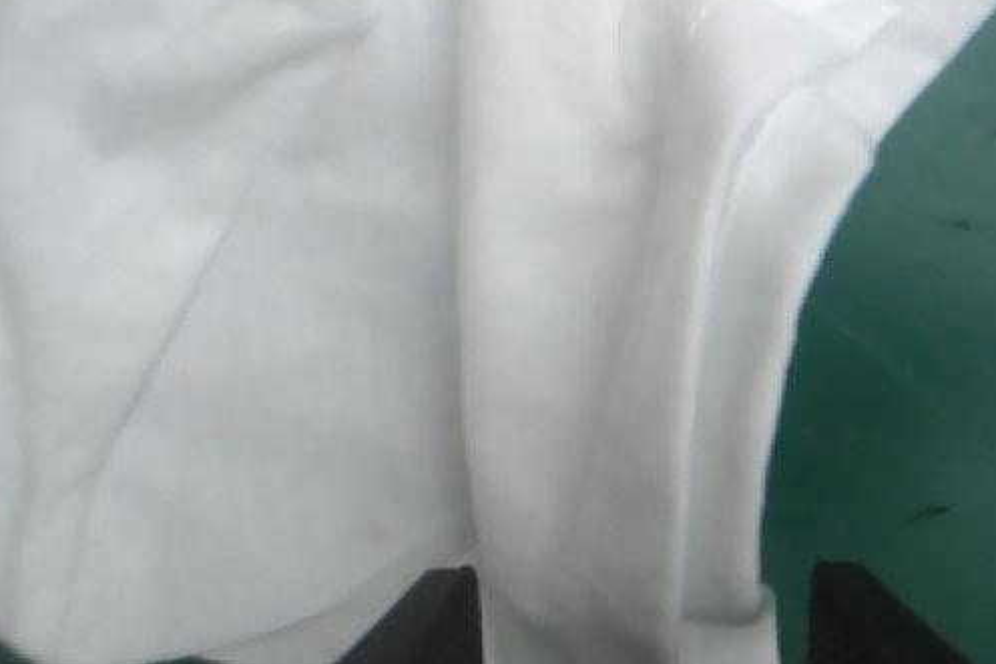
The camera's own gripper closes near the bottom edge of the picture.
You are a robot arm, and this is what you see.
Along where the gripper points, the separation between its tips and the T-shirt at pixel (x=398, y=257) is 3 cm.
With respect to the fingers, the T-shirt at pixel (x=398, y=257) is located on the left.
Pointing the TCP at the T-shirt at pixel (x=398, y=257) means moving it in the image up.
